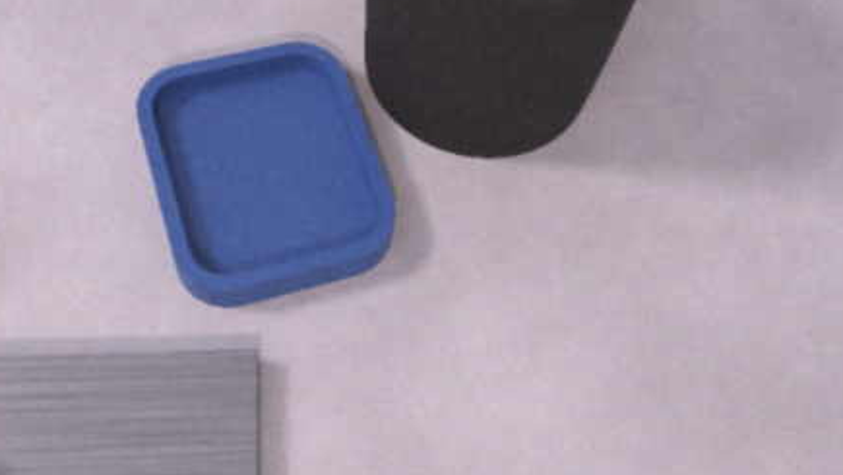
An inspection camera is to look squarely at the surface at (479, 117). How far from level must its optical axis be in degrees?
2
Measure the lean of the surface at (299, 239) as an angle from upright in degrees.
90
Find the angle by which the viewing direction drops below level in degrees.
62
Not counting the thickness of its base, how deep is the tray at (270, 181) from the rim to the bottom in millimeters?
8
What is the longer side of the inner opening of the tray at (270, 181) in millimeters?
75
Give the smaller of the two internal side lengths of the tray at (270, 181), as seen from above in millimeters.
60
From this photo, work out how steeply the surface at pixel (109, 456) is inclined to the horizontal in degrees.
0
